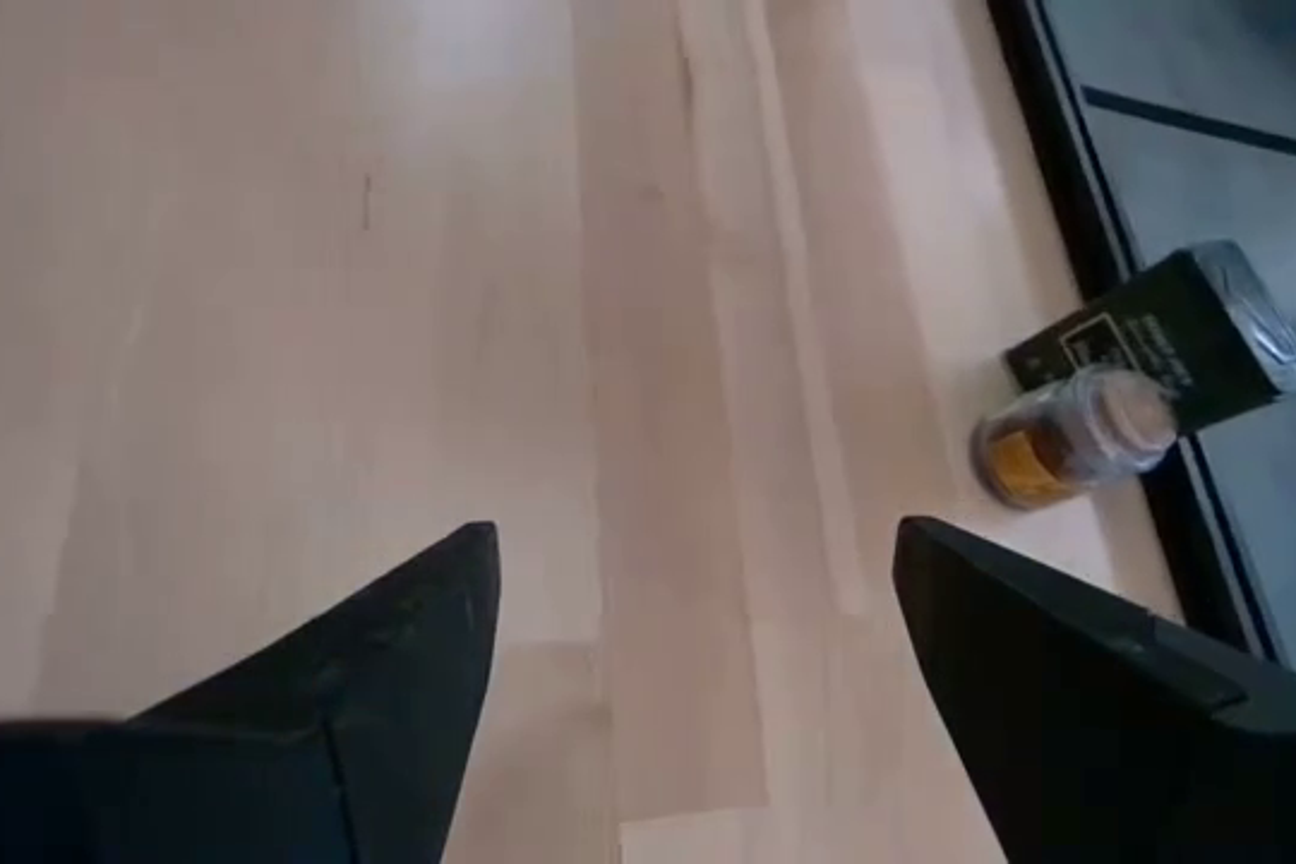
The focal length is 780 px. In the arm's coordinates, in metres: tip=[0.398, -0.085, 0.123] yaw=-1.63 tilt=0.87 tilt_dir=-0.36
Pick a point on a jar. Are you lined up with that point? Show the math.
Jar: at (1086, 433)
Spot straight below the gripper: (510, 685)
Offset right in the picture ≈ 0.179 m
Offset up in the picture ≈ 0.083 m
Picture right, in the arm's axes = (cos(yaw), sin(yaw)) = (cos(-1.63), sin(-1.63)) = (-0.059, -0.998)
Picture up, in the arm's axes = (-sin(yaw), cos(yaw)) = (0.998, -0.059)
Move = offset right · picture right + offset up · picture up = 0.179 · (-0.059, -0.998) + 0.083 · (0.998, -0.059) = (0.072, -0.184) m
Goal = tip + move = (0.398, -0.085) + (0.072, -0.184) = (0.470, -0.269) m
Length of the move = √(0.072² + (-0.184)²) = 0.198 m
Lined up (within 0.02 m)? 0.198 ≥ 0.02, so no
